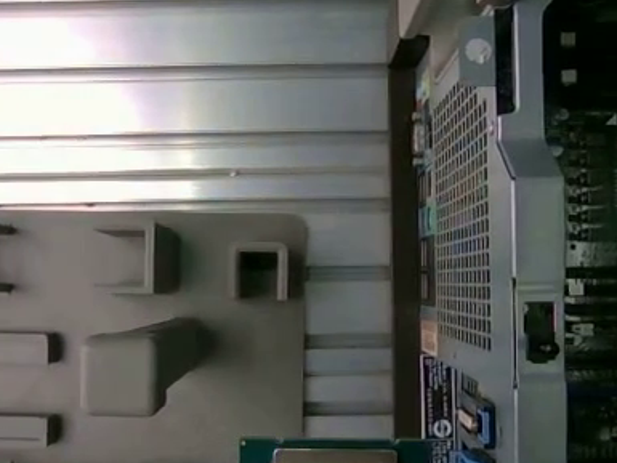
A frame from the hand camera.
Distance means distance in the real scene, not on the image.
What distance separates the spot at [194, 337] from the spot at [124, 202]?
9.0 cm
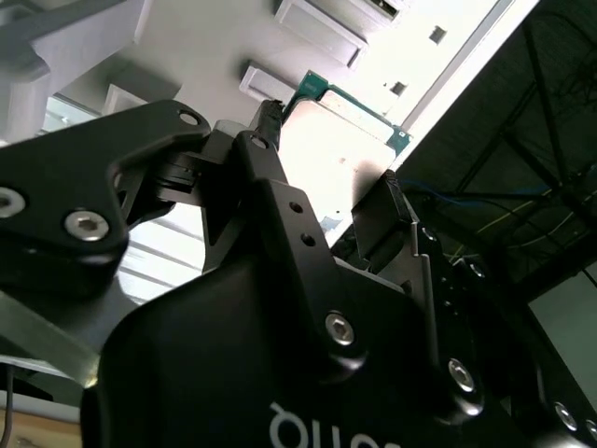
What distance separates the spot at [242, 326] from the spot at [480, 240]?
150.8 cm
